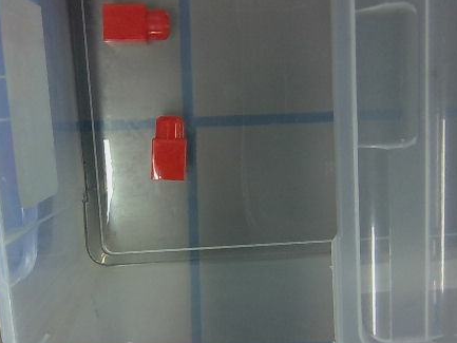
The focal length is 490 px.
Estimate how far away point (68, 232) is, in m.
0.445
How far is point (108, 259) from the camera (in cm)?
49.5
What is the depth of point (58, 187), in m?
0.420
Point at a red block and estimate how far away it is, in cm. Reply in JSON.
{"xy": [169, 146], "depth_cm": 43.9}
